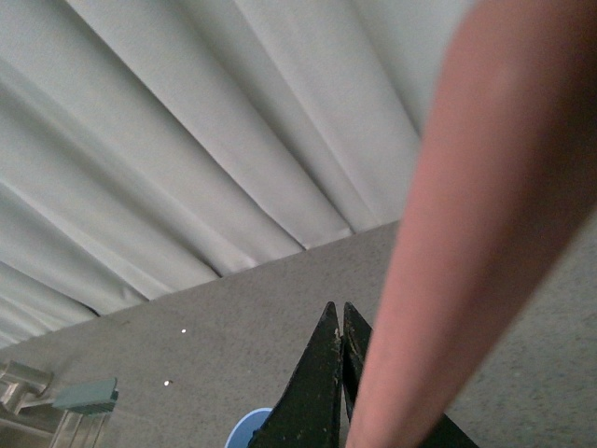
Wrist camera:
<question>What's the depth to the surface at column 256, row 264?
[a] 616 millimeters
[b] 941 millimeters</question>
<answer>a</answer>
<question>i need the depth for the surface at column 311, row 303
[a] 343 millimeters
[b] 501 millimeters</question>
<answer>b</answer>
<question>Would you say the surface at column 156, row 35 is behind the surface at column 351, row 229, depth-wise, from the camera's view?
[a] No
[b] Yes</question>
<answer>a</answer>
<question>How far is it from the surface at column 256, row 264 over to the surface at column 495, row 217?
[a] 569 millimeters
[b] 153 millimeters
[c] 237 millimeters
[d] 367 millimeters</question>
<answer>a</answer>
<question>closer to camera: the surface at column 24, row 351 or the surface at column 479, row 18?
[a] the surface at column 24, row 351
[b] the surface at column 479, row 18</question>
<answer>b</answer>
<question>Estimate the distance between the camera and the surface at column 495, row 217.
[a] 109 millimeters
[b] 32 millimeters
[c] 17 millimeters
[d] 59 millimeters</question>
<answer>d</answer>
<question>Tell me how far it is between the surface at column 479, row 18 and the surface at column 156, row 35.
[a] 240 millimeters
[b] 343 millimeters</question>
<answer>b</answer>
